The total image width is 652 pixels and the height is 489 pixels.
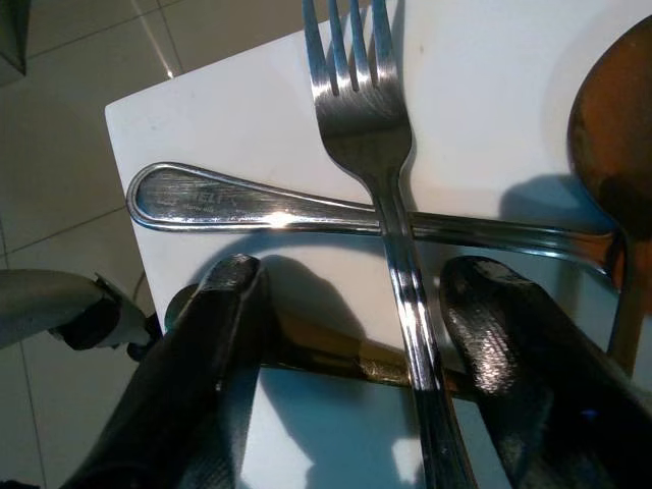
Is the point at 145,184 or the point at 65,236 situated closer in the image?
the point at 145,184

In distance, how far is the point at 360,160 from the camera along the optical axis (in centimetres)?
11.5

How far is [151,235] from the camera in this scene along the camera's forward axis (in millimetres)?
116

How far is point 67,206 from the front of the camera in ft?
2.77

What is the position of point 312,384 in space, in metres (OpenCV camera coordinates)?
(-0.004, 0.036, 0.102)

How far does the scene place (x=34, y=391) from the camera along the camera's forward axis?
80.7 cm

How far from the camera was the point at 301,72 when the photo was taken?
4.79 inches

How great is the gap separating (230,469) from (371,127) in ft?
0.30

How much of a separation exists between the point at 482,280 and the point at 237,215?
0.06 m

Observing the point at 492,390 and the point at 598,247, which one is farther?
the point at 598,247

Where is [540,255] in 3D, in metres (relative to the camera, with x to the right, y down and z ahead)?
(0.055, 0.004, 0.106)

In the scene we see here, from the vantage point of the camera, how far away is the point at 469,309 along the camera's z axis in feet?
0.27

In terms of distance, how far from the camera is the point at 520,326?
2.71 inches

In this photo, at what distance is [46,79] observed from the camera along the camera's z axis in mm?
907

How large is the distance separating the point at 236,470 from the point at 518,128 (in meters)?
0.11

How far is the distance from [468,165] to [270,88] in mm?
61
